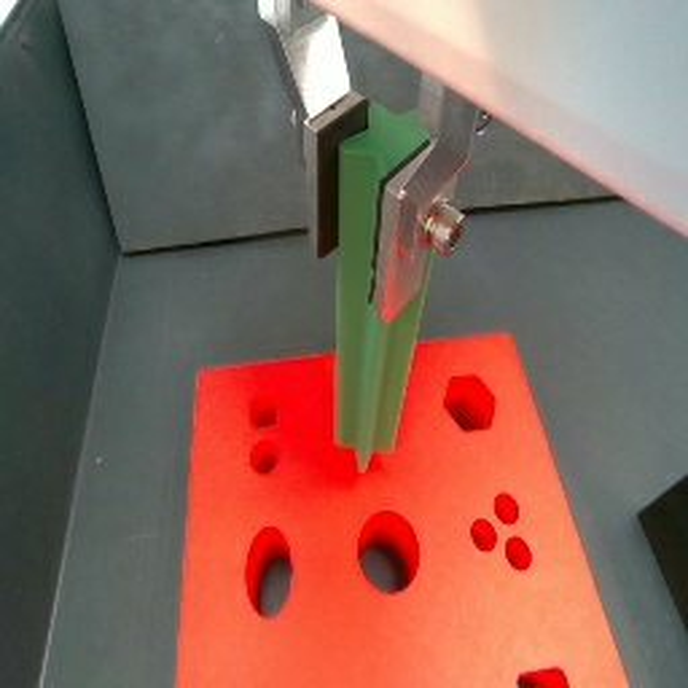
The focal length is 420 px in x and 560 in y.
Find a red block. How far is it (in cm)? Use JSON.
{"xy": [501, 592], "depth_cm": 23.1}
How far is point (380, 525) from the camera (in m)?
0.264
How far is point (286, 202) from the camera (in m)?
0.418
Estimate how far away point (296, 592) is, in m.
0.232
